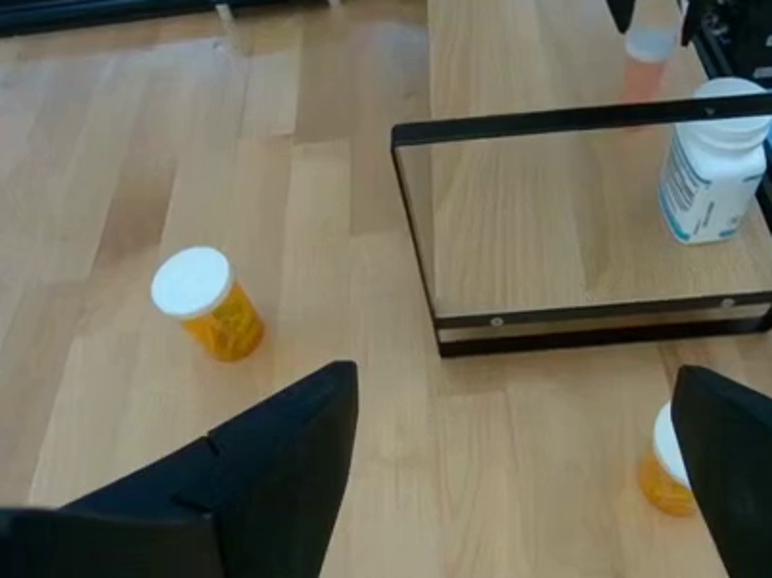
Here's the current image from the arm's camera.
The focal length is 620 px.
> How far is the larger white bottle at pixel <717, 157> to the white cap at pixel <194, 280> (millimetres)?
Approximately 287 millimetres.
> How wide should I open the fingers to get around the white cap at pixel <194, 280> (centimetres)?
Maybe 4.5 centimetres.
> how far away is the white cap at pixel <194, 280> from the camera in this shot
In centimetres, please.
Looks like 34.7 centimetres.
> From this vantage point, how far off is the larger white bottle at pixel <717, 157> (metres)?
0.308 metres.
